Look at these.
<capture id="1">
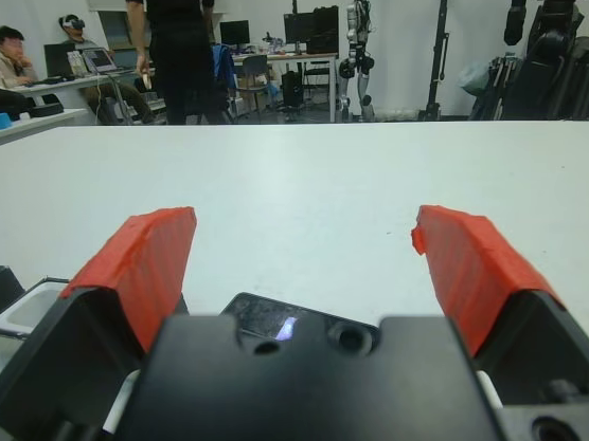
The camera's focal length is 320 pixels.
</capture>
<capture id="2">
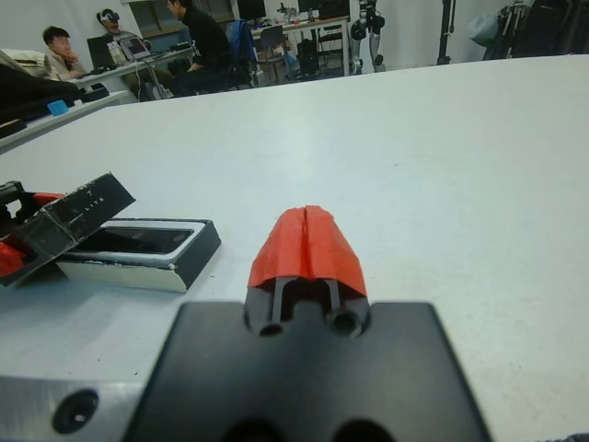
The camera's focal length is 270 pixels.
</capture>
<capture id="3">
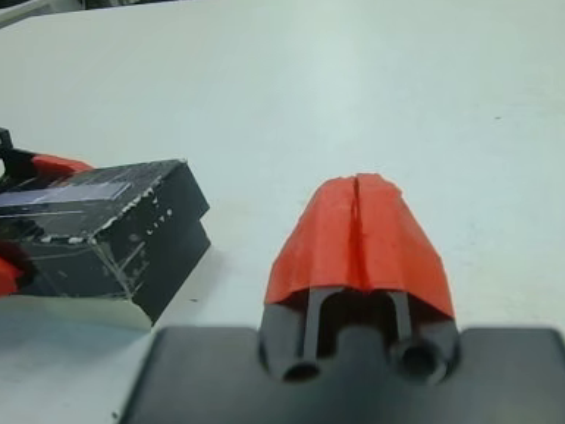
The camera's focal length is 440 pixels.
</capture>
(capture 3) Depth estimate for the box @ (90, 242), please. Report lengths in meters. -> 0.16 m
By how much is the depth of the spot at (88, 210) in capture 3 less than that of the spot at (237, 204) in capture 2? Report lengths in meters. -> 0.08 m
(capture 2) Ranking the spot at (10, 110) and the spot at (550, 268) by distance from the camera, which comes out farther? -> The spot at (10, 110)
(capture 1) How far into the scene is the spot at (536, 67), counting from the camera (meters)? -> 1.50 m
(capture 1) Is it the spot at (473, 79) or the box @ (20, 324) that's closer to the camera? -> The box @ (20, 324)
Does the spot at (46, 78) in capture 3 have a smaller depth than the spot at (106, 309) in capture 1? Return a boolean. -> False
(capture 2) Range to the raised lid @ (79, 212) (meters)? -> 0.18 m
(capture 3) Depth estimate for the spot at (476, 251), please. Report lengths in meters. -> 0.16 m
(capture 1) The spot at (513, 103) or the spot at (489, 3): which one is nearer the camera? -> The spot at (513, 103)
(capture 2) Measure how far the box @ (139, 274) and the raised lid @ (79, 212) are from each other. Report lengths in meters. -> 0.06 m
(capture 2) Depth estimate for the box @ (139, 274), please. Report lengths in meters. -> 0.17 m
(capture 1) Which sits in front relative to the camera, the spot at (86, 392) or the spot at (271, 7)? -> The spot at (86, 392)
